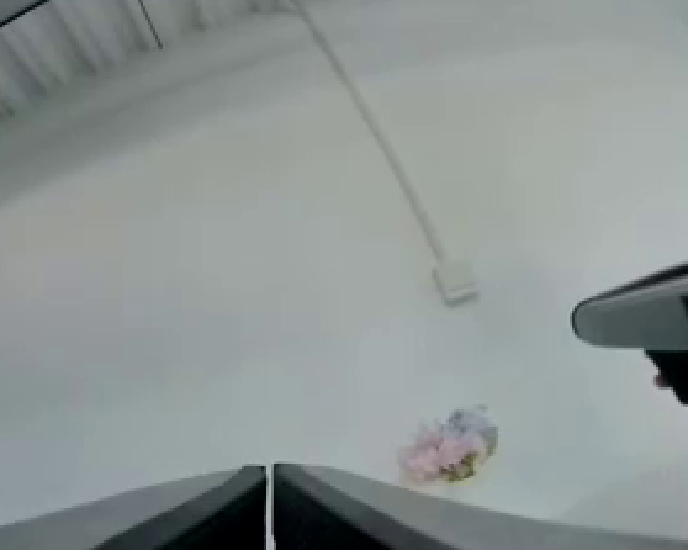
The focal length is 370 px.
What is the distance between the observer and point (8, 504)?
0.629 m

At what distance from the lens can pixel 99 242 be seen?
0.914 metres

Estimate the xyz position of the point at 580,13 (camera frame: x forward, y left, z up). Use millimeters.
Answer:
(1374, -1094, 1145)

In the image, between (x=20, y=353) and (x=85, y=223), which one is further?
(x=85, y=223)

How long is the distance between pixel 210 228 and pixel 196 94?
546mm

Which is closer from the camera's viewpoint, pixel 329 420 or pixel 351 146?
pixel 329 420

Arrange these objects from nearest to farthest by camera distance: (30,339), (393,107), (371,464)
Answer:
(371,464), (30,339), (393,107)

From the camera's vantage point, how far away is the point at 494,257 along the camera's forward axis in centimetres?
92.1

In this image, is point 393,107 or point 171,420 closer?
point 171,420

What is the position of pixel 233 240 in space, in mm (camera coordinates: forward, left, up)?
(922, 283, 90)

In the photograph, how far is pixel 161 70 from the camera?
1182 millimetres

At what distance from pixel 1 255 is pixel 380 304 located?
1186 millimetres

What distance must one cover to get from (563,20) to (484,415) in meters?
1.630

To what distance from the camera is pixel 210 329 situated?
834mm

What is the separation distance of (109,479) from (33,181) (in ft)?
3.377

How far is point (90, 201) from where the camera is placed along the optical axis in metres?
0.967

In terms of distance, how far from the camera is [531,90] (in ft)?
3.780

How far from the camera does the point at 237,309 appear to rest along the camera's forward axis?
2.804 feet

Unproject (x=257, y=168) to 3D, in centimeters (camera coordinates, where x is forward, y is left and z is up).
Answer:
(100.7, 23.7, 30.2)

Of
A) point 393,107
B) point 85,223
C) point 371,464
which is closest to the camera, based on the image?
point 371,464

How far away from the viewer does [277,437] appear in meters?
0.749

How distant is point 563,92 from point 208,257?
1.276 m

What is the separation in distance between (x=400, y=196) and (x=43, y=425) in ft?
3.664
